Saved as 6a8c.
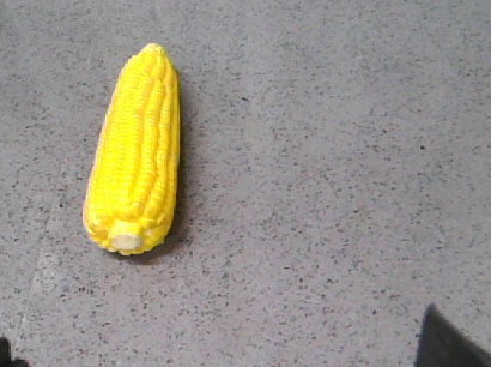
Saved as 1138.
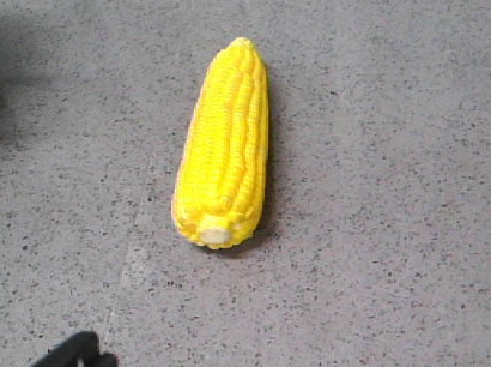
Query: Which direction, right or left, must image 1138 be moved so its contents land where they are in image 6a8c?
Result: left
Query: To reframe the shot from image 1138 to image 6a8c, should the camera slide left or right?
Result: right
